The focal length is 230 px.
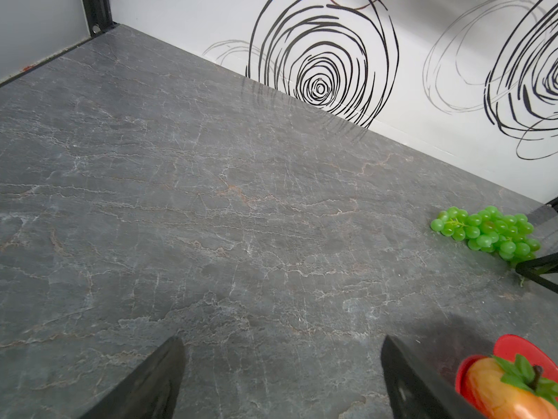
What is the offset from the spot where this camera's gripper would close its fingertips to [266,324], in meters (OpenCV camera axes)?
(-0.012, 0.043, 0.112)

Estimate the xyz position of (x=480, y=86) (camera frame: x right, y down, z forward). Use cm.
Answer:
(43.0, -24.4, 49.1)

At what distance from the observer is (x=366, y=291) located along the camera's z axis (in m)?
0.261

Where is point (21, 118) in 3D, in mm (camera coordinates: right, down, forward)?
(-264, -88, 248)

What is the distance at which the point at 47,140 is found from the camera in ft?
0.797

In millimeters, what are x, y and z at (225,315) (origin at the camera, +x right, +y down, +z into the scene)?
(-46, 84, 199)

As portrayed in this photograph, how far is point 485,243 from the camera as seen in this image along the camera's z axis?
358mm

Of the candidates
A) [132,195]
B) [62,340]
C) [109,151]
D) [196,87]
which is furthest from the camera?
[196,87]

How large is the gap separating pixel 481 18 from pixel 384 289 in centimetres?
49.9

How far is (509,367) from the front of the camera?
16.7 cm

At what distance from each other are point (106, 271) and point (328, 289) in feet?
0.664

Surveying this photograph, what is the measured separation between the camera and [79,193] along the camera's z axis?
22.1 centimetres

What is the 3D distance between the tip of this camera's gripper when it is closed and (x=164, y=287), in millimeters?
142

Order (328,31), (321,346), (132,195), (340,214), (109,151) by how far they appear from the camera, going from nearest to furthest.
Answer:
(321,346), (132,195), (109,151), (340,214), (328,31)

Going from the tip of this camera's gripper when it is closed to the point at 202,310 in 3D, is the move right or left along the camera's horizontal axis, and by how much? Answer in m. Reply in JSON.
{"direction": "left", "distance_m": 0.065}

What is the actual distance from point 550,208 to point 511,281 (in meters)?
0.462

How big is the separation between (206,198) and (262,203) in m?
0.065

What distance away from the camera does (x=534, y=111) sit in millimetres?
509

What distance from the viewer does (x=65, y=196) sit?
215mm

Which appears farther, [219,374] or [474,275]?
[474,275]

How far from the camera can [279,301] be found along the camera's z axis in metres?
0.222

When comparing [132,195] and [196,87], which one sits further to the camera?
[196,87]

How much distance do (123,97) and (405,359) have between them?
1.287ft

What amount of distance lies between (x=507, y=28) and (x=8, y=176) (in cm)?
74.7

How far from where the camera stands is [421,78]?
0.492 metres

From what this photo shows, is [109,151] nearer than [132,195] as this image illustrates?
No

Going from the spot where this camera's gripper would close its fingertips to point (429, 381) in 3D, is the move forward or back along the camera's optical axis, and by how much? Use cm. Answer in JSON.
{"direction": "back", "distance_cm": 2.7}
